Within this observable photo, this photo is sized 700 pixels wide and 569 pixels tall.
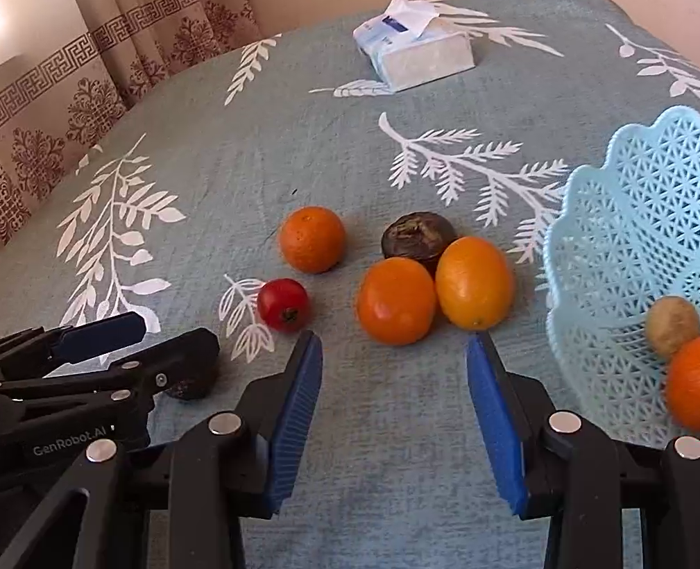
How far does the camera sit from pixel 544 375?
0.168 m

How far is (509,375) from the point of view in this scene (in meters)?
0.095

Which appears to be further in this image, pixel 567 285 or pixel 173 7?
pixel 173 7

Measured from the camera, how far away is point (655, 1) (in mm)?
793

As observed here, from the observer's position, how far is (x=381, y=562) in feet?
0.449

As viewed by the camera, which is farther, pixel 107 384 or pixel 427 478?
pixel 427 478

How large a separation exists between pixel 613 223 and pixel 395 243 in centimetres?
11.1

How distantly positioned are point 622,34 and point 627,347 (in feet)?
1.326

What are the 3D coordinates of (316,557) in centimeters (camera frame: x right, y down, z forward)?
(-1.6, 10.9, 14.5)

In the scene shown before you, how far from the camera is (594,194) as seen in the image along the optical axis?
166 mm

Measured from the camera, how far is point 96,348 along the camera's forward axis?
0.209 meters

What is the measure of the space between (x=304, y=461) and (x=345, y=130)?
0.274 m

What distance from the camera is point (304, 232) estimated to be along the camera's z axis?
0.237 meters

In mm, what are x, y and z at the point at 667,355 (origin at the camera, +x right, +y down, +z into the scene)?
(127, 33, 137)

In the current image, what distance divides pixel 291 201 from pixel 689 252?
0.265 meters

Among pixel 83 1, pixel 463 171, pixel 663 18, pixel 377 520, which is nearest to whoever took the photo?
pixel 377 520

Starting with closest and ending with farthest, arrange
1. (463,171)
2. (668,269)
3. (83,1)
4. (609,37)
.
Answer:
(668,269), (463,171), (609,37), (83,1)

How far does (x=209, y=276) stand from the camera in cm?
28.4

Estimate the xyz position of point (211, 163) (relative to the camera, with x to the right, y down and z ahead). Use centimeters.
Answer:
(-13.7, -11.5, 39.2)

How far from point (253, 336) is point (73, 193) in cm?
40.1

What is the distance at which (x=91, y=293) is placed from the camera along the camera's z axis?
1.037 feet

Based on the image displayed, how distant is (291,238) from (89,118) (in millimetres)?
608
